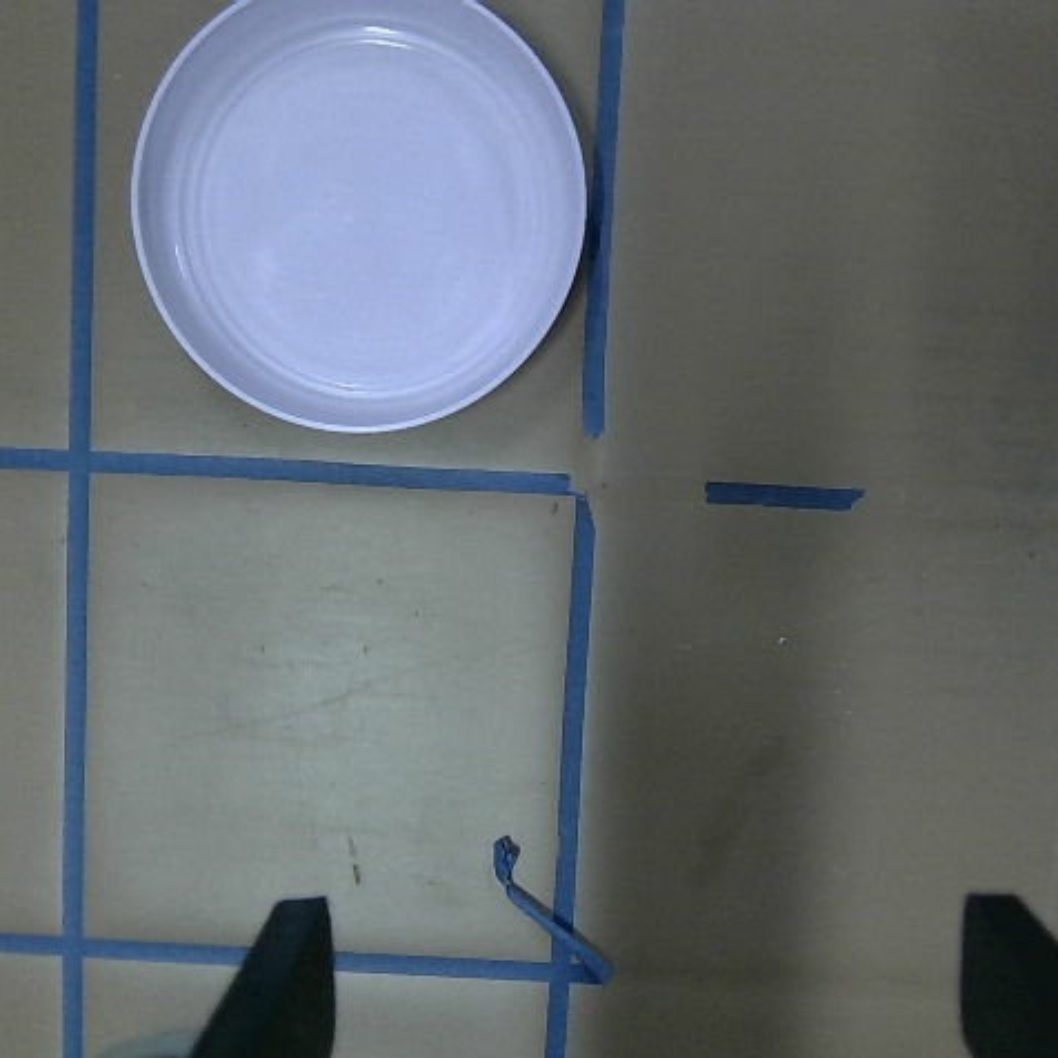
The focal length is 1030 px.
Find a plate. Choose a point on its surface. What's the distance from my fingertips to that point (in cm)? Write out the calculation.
Where the fingertips would meet: pixel (652, 906), depth ≈ 16.0 cm
Plate: pixel (361, 187), depth ≈ 47.2 cm
Forward = object depth - fingertip depth = 47.2 - 16.0 = 31.2 cm
Right of the fingertips ≈ -11.1 cm
Down from the fingertips ≈ -21.7 cm
Distance = √(forward² + right² + down²) = √(31.2² + (-11.1)² + (-21.7)²) = 39.6 cm
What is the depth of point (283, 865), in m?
0.51
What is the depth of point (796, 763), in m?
0.50
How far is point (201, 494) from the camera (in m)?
0.49
